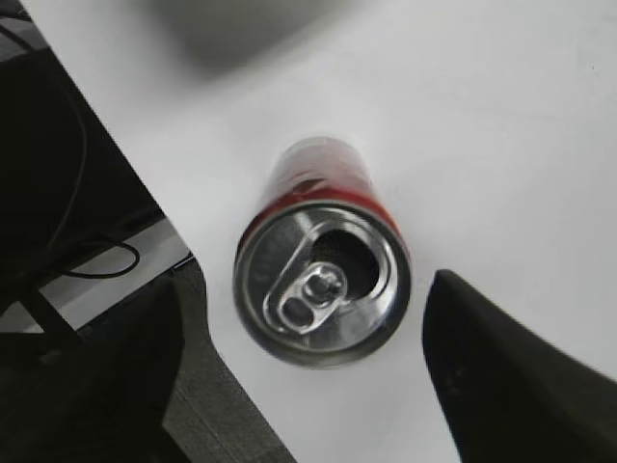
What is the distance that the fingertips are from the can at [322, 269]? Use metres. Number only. 0.02
